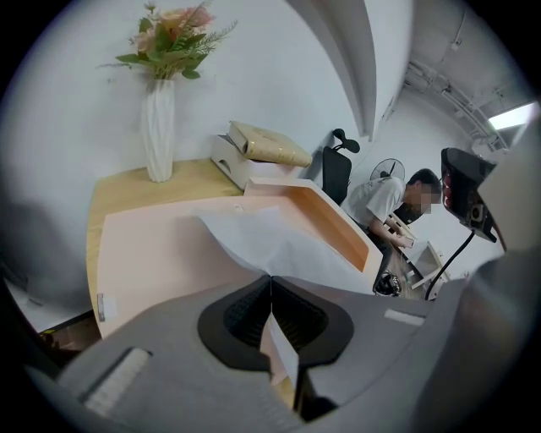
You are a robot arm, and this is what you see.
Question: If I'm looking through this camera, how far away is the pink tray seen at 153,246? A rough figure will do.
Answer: 158mm

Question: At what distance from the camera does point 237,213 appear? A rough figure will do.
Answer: 270mm

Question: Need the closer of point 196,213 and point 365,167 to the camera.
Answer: Point 196,213

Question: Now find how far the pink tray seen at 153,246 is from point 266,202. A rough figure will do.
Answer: 260mm

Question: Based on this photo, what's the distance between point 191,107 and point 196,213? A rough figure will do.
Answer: 284mm

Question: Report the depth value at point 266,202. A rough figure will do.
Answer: 330mm

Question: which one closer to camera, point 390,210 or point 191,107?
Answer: Point 191,107

